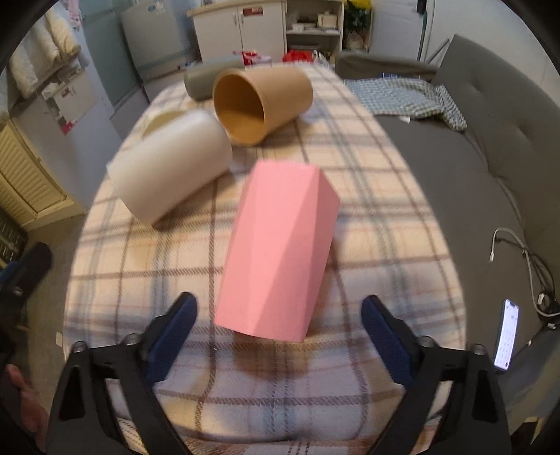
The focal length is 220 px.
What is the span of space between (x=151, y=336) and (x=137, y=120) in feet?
6.602

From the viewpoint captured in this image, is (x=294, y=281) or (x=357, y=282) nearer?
(x=294, y=281)

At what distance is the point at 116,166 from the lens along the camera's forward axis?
128mm

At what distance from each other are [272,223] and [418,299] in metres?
0.126

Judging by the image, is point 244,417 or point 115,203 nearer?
point 244,417

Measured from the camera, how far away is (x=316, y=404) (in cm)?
10.6

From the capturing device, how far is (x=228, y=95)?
0.688ft

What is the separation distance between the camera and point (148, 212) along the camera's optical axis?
0.152m

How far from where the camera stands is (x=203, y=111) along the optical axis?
15.8 cm

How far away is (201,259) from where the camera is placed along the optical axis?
0.536ft

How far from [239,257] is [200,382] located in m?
0.097

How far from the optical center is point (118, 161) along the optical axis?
0.427ft

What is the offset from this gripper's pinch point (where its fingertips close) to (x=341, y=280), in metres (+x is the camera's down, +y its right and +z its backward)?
(-0.004, 0.043, -0.020)

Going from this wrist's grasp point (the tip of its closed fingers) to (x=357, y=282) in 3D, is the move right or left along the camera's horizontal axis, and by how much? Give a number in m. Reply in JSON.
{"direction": "right", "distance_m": 0.055}

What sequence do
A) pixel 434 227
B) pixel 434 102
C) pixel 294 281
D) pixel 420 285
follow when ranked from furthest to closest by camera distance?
1. pixel 434 102
2. pixel 434 227
3. pixel 420 285
4. pixel 294 281

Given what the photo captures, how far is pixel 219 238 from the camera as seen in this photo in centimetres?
17.1

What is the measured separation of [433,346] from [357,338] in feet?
0.240

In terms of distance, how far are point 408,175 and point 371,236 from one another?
0.321 ft

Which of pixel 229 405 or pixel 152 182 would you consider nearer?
pixel 229 405

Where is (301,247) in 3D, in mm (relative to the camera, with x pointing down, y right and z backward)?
(6, 11, -106)

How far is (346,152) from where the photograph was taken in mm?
216

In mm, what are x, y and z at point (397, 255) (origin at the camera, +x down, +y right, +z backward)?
(16, 94, -155)

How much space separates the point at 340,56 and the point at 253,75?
907 millimetres

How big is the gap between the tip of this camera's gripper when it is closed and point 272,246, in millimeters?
40

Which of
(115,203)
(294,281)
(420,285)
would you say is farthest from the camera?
(115,203)

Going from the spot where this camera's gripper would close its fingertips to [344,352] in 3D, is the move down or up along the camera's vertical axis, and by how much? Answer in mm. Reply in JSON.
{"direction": "down", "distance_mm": 42}

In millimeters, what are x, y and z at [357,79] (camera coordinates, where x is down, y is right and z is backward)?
(-737, 366, -773)
